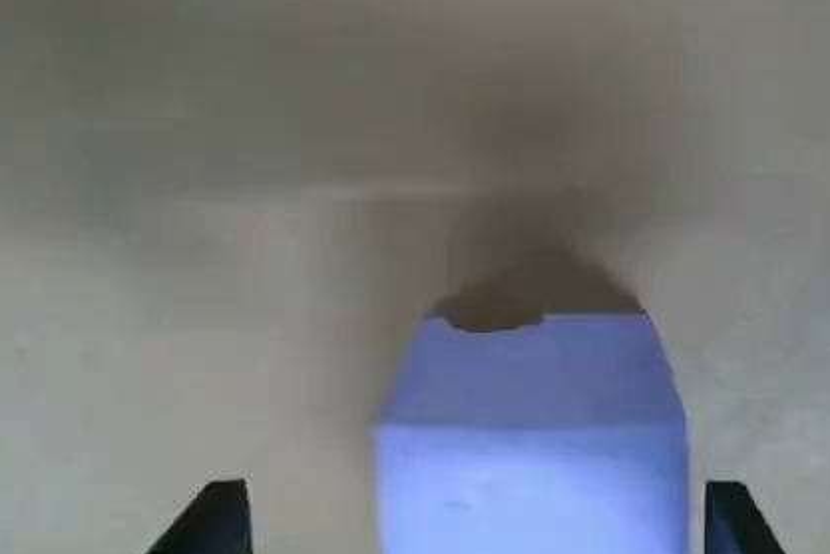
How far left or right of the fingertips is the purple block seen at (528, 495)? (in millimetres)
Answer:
9 right
